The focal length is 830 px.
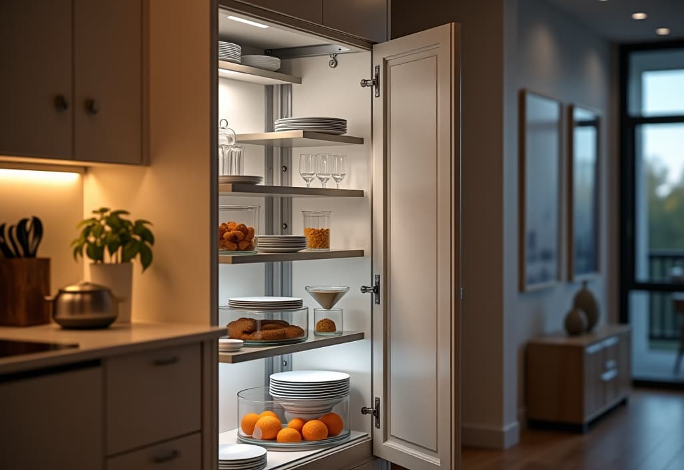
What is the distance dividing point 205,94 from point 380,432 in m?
1.57

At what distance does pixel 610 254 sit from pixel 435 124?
458cm

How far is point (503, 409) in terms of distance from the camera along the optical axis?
193 inches

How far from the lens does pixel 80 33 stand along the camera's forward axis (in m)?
2.50

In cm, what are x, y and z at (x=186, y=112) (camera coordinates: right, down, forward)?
(-50, -39, 267)

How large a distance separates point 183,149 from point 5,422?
1.07m

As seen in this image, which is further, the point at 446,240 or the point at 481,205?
the point at 481,205

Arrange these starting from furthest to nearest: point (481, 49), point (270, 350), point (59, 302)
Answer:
point (481, 49)
point (270, 350)
point (59, 302)

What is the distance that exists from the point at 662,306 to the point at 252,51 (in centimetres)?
486

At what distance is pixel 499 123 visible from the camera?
4930 millimetres

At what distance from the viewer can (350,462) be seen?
10.8ft

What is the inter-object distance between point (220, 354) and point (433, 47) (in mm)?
1370

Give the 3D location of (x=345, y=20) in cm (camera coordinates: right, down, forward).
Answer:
(1, -84, 323)

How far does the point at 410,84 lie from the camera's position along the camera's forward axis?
3.21m

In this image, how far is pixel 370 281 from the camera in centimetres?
342

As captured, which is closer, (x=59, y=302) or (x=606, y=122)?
(x=59, y=302)

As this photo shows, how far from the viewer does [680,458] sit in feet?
15.3

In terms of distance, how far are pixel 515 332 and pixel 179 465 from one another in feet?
10.3

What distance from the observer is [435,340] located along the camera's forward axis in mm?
3139

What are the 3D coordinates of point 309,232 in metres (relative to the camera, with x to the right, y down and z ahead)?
(-0.13, -0.01, 3.34)

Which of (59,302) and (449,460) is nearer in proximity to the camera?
(59,302)

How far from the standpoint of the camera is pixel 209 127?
261 centimetres

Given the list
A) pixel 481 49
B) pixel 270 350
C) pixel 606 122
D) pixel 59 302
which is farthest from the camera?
pixel 606 122
